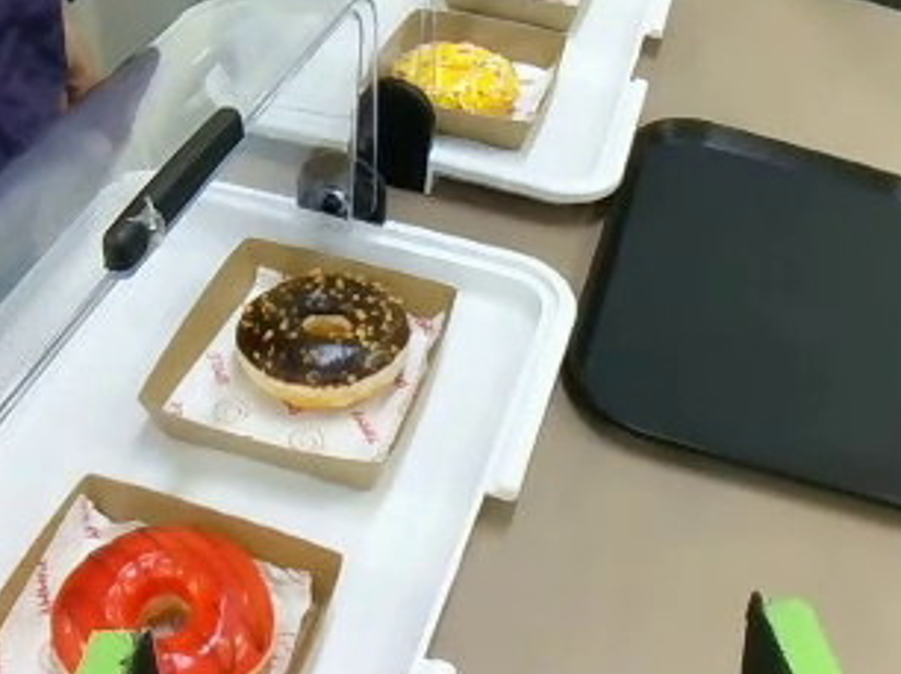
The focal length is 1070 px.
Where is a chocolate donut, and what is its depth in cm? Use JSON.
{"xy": [322, 339], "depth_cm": 56.2}
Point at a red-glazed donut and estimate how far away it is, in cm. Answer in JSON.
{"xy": [184, 584], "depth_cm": 43.6}
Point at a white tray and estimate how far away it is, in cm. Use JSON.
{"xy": [569, 163], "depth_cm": 74.5}
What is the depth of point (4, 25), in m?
0.658
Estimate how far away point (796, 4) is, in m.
1.021
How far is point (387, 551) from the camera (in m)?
0.496
